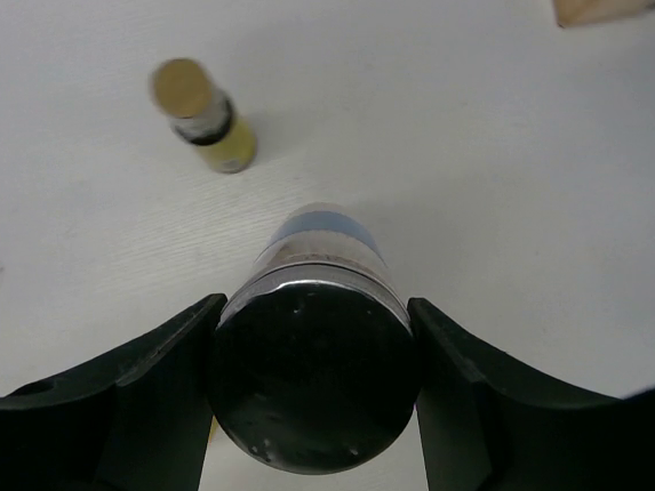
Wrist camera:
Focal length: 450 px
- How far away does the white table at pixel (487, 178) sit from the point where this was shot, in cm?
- 37.3 cm.
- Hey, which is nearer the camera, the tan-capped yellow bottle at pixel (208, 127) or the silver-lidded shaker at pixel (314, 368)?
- The silver-lidded shaker.
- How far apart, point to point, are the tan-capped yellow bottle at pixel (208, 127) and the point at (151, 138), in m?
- 0.141 m.
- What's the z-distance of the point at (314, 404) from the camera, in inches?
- 4.3 in.
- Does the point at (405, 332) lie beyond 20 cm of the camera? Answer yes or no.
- No.
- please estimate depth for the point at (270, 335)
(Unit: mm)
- 106 mm.
